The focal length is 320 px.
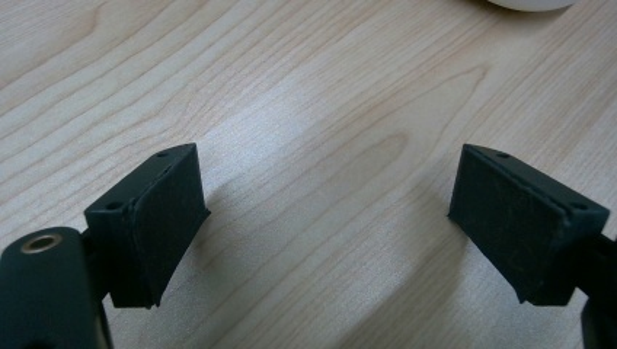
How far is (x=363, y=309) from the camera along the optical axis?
9.3cm

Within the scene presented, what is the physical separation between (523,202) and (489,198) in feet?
0.04

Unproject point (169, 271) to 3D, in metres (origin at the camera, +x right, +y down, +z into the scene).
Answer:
(-0.032, 0.022, 0.073)

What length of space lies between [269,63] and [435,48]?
0.230 ft

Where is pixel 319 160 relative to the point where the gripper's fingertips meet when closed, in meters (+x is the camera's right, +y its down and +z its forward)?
(-0.001, 0.000, 0.004)

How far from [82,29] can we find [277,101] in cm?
9.2

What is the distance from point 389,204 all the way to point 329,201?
20 mm

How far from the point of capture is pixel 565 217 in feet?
0.20

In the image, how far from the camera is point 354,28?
136 mm

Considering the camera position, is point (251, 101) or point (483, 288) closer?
point (483, 288)

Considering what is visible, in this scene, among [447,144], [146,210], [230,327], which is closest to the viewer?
[146,210]

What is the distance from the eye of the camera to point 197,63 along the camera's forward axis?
0.419 ft

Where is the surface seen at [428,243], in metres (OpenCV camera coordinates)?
(0.038, 0.022, 0.100)

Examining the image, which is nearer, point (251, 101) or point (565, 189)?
point (565, 189)

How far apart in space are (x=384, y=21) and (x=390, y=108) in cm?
4.6

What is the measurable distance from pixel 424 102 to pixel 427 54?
0.081ft

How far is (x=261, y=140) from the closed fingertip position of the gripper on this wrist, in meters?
0.02

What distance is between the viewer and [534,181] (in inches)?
2.80

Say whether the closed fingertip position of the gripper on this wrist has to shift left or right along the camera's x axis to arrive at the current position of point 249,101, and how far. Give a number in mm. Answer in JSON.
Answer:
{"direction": "left", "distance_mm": 27}

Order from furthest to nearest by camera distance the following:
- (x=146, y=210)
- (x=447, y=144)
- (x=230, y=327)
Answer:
(x=447, y=144), (x=230, y=327), (x=146, y=210)

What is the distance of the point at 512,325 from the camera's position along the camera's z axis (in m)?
0.09

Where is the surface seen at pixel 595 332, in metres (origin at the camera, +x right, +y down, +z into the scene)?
(0.053, 0.029, 0.059)

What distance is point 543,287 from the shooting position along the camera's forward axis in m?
0.07

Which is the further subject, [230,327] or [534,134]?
[534,134]

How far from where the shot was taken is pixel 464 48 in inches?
5.23

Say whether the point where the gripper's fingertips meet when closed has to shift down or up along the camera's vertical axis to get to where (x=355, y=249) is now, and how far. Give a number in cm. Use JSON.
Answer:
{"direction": "down", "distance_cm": 2.8}

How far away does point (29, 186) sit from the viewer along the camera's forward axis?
106 mm
